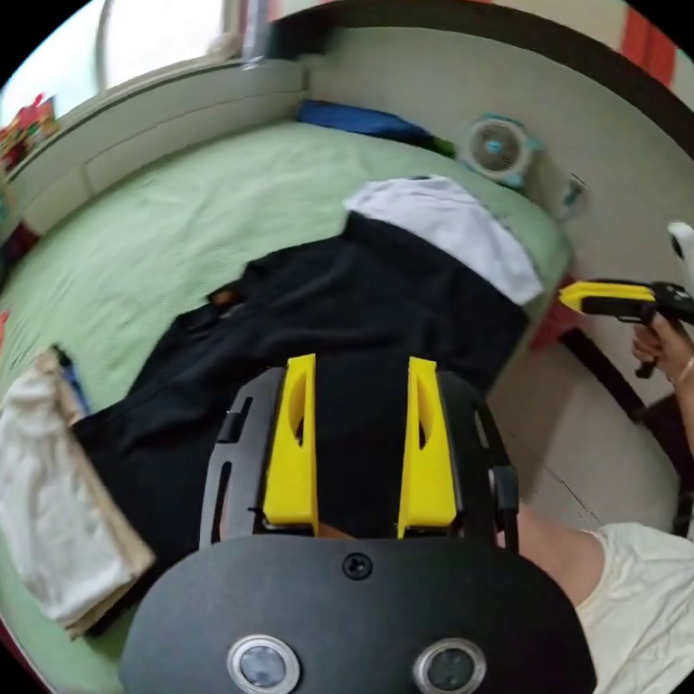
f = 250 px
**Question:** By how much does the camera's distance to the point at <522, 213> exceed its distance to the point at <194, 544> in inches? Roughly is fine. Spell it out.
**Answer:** eighteen inches

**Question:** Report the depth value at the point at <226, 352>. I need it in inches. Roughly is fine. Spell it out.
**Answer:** thirteen inches

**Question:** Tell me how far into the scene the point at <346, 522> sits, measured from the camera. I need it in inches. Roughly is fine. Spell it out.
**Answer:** ten inches

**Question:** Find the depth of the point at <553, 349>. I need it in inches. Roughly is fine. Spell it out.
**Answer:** forty-four inches

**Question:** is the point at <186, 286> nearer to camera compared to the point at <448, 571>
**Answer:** no

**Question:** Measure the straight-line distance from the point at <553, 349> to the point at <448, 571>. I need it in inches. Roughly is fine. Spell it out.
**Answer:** sixty-one inches

